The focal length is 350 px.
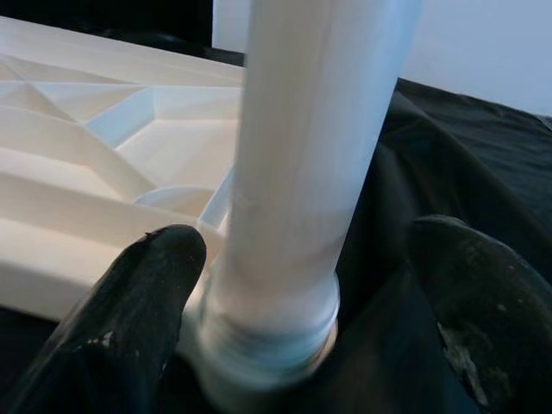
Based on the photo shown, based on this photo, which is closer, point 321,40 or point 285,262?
point 321,40

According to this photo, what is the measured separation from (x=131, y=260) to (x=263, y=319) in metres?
0.048

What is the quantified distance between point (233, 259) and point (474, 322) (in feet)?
0.203

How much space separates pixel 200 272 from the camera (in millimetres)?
99

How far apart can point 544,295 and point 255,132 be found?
2.47 inches

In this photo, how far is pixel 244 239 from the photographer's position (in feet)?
0.315

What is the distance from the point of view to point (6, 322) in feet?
0.396

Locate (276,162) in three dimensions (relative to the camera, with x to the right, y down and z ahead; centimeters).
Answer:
(0.0, -0.9, 7.9)

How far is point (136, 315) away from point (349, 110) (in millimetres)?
56

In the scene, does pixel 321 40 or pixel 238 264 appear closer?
pixel 321 40

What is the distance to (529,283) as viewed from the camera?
0.064m

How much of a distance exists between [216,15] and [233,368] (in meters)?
0.534

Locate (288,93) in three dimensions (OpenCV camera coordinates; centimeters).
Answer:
(0.2, -2.2, 6.9)

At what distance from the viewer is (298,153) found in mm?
75

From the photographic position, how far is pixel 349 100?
2.71 inches

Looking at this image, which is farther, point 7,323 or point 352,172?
point 7,323

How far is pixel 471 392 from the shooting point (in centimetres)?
7.0

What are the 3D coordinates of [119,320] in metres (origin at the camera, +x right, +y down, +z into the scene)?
(-0.027, 0.020, 0.059)

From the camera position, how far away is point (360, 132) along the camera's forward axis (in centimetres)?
7.4

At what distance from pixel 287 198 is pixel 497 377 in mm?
55

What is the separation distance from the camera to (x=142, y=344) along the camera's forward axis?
65 mm
